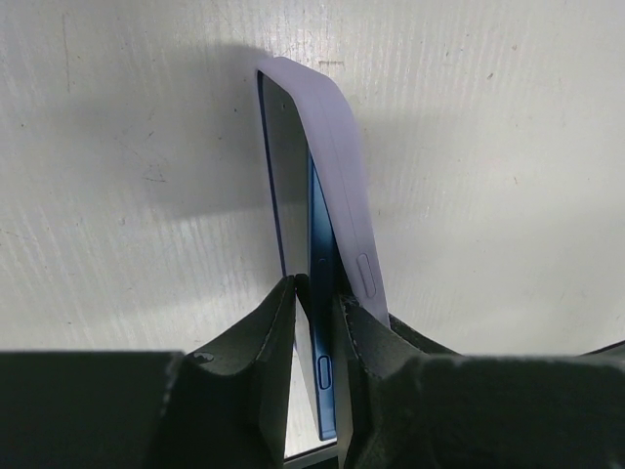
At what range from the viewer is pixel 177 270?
165 millimetres

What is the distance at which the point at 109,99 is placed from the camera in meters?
0.124

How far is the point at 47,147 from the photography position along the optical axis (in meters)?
0.127

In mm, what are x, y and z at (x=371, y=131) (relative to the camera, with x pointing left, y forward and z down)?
(-23, 153, -44)

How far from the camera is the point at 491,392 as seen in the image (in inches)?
1.27

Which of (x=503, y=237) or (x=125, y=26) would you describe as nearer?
(x=125, y=26)

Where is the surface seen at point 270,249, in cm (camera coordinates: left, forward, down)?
(1.9, 17.1, 0.4)

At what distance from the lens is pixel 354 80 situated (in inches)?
5.55

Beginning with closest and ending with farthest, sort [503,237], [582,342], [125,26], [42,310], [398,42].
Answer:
[125,26] < [398,42] < [42,310] < [503,237] < [582,342]

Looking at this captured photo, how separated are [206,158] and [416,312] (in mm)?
142

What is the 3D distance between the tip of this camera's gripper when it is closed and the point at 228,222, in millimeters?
43

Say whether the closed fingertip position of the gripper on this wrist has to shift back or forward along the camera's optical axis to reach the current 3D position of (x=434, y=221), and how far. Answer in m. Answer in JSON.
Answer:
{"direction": "forward", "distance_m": 0.036}

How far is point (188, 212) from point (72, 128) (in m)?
0.048

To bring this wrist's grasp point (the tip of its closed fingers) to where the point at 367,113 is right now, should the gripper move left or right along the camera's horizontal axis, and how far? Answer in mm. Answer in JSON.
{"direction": "right", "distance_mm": 22}

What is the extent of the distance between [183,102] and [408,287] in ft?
0.464

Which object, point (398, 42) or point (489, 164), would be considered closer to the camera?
point (398, 42)

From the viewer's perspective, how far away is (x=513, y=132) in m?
0.170

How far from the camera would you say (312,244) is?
121mm

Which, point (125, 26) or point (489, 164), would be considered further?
point (489, 164)

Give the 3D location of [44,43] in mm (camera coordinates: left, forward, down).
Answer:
(80, 113, -59)

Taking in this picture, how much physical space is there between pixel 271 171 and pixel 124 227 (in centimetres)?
6.1

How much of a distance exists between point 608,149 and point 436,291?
0.110 metres

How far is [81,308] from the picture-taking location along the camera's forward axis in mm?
163

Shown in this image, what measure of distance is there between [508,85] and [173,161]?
0.137 m

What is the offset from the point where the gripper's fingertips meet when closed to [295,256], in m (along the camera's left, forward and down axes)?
(0.007, 0.023, -0.010)

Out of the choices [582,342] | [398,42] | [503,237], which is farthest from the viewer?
[582,342]

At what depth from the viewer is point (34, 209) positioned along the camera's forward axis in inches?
5.38
